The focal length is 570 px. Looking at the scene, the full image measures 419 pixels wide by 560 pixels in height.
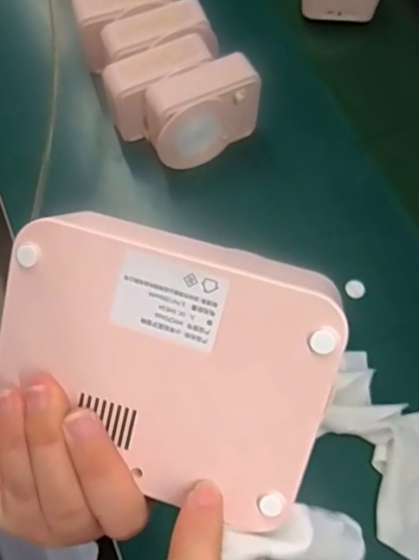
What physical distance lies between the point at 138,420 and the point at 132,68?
0.51 meters

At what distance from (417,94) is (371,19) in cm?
11.6

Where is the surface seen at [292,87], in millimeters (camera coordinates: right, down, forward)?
(115, -271, 818)

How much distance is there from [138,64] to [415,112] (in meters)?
0.38

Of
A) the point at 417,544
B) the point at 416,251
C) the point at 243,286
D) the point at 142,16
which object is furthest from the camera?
the point at 416,251

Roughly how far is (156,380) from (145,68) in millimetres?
501

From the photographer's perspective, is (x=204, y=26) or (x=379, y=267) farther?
(x=379, y=267)

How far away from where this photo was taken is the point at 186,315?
20.7 centimetres

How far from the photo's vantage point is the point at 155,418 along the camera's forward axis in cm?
22.0

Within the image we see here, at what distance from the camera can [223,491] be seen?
0.22 meters

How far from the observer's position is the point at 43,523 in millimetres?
228

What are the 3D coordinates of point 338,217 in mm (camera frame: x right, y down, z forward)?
(169, -83, 769)

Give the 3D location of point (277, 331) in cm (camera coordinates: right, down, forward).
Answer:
(2.4, 1.8, 20.1)

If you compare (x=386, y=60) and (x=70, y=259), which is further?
(x=386, y=60)

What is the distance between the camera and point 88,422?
21.4 cm

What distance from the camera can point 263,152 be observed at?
79.5cm

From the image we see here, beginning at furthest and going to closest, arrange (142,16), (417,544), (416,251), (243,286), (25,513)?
1. (416,251)
2. (142,16)
3. (417,544)
4. (25,513)
5. (243,286)

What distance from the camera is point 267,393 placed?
20.6 cm

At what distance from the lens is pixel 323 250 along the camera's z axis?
2.541 ft

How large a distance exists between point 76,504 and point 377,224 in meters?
0.63

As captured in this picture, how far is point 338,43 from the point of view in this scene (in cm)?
81.2

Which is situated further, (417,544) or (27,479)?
(417,544)

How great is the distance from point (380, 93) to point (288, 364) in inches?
26.05
